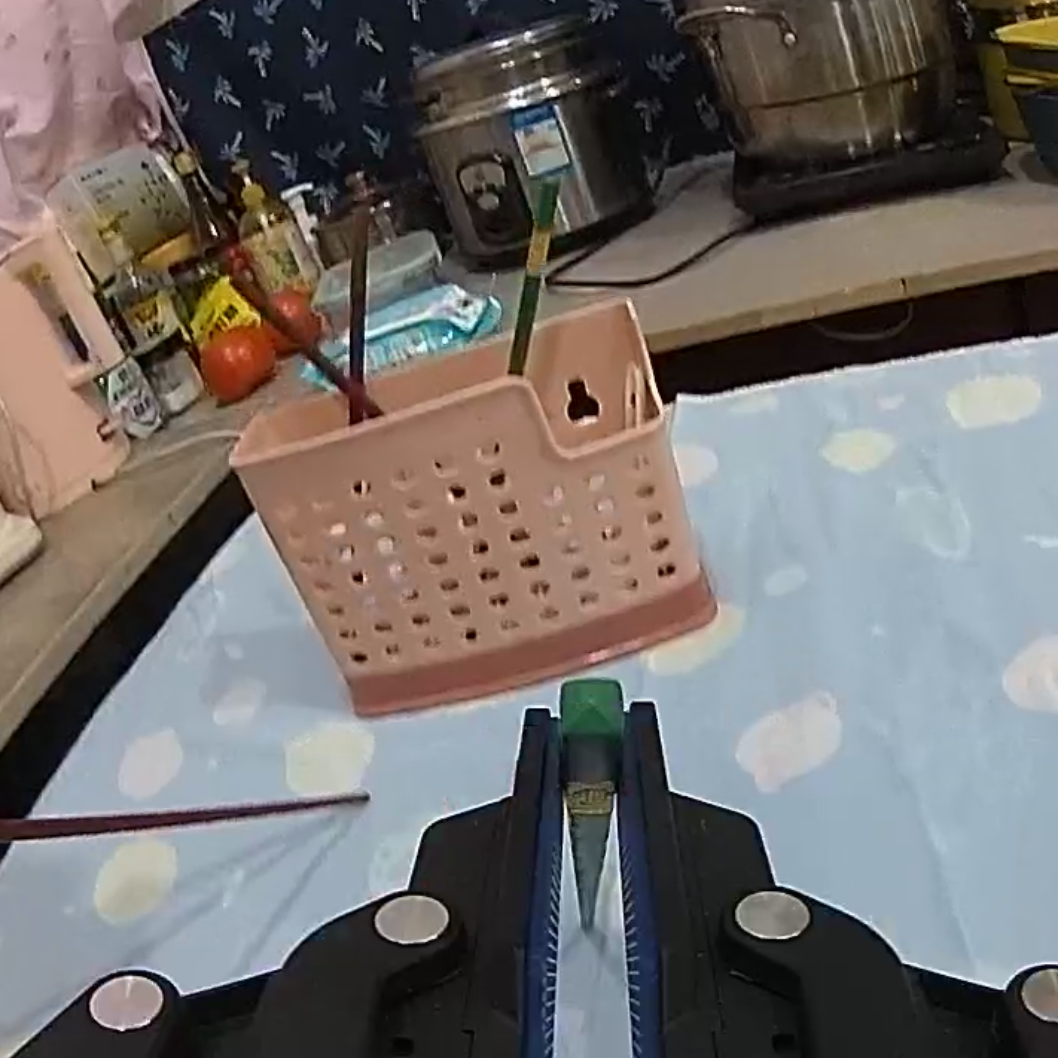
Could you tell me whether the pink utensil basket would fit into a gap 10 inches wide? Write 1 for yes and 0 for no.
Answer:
1
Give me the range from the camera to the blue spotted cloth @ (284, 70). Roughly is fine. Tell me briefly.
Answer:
48 inches, roughly.
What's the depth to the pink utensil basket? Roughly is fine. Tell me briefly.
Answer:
It's 16 inches away.
